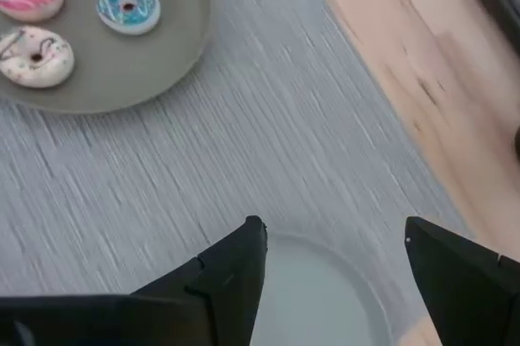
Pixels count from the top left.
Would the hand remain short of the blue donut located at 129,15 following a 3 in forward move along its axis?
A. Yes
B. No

A.

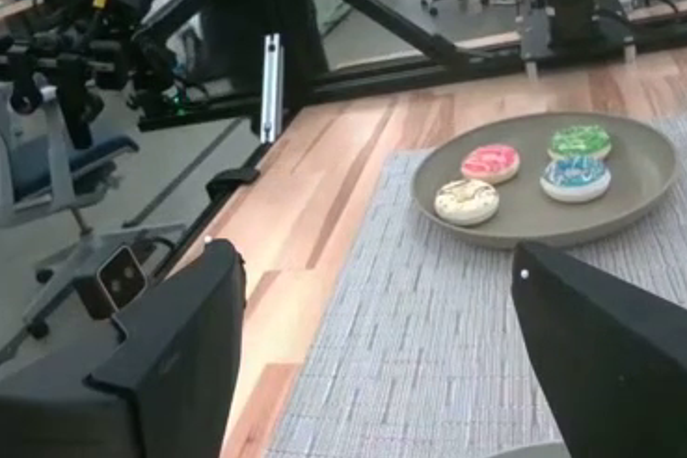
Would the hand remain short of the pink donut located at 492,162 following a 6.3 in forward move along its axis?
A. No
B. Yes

B.

